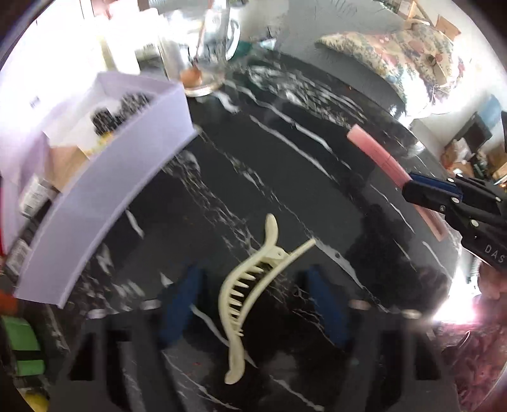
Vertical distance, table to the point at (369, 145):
4 cm
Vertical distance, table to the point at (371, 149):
4 cm
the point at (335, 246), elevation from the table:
0 cm
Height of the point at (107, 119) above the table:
3 cm
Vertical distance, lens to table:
13 cm
